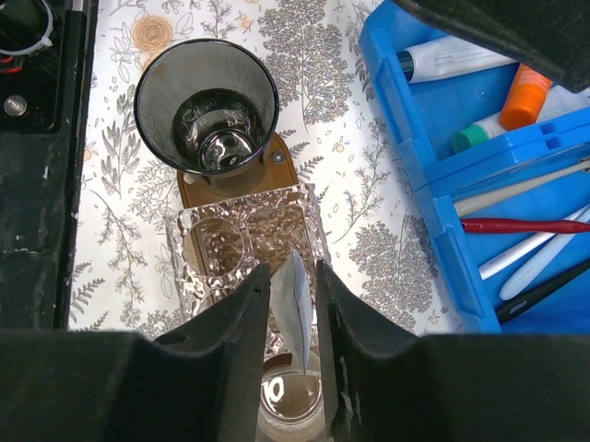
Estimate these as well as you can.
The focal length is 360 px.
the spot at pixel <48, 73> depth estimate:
34 cm
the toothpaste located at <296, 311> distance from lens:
16 cm
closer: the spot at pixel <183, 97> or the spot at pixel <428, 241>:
the spot at pixel <183, 97>
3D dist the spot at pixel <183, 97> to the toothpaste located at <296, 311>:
17 cm
